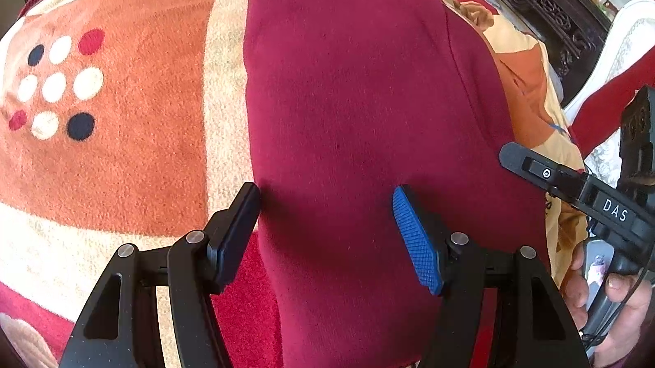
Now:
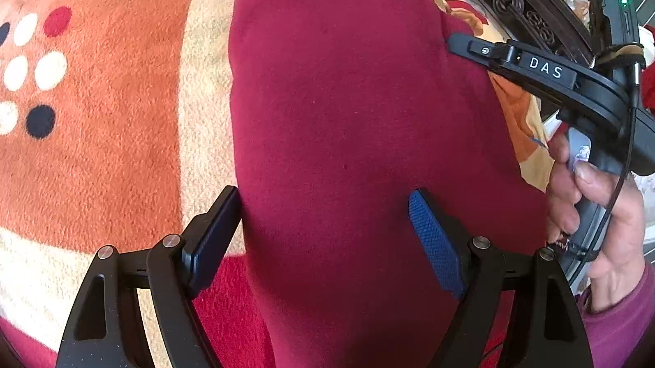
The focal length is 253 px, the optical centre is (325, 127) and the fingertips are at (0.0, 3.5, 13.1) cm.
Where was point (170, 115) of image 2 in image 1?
[197, 114]
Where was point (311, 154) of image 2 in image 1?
[313, 144]
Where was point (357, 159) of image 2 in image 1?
[355, 148]
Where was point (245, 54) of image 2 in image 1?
[257, 60]
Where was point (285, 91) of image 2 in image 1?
[289, 91]
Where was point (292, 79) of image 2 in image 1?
[296, 80]
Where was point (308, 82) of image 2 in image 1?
[309, 83]
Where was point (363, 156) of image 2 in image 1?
[360, 145]
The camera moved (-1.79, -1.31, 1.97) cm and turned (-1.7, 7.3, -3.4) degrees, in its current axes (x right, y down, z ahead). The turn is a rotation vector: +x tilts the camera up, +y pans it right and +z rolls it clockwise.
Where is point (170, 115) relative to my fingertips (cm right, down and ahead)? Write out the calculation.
Same point in image 1: (197, 114)
Lens distortion: large, but it has little effect on this depth
Corrected for the turn = (197, 114) rotated by (1.7, -7.3, 3.4) degrees = (154, 96)
Parallax in y = 96 − 115 = -19 px
Pixels from centre = 96 − 127 = -31 px
Depth = (focal length × move down − pixels from centre × move ahead) ÷ parallax = (253 × (-1.31) − (-31) × 1.97) ÷ (-19) = (-331.43 − (-61.07)) ÷ (-19) = -270.36 ÷ (-19) = 14.2 cm
Right of the camera ≈ -10.0 cm
Down from the camera ≈ -0.7 cm
From the fingertips = (right, down, depth) − fingertips = (-10.0, -0.7, 14.2) − (0.0, 3.5, 13.1) = (-10.0, -4.2, 1.1) cm
Would closing now pinch that exact spot? no
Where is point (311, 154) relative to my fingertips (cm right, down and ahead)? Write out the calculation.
Same point in image 1: (313, 144)
Lens distortion: small
Corrected for the turn = (313, 144) rotated by (1.7, -7.3, 3.4) degrees = (280, 135)
Parallax in x = 280 − 311 = -31 px
Pixels from centre = 280 − 325 = -45 px
Depth = (focal length × move right − pixels from centre × move ahead) ÷ parallax = (253 × (-1.79) − (-45) × 1.97) ÷ (-31) = (-452.87 − (-88.65)) ÷ (-31) = -364.22 ÷ (-31) = 11.7 cm
Right of the camera = (x − centre x) × depth ÷ focal length = (311 − 325) × 11.7 ÷ 253 = -0.6 cm
Down from the camera = (y − centre y) × depth ÷ focal length = (154 − 127) × 11.7 ÷ 253 = 1.2 cm
From the fingertips = (right, down, depth) − fingertips = (-0.6, 1.2, 11.7) − (0.0, 3.5, 13.1) = (-0.6, -2.3, -1.4) cm
Would closing now pinch that exact spot? no
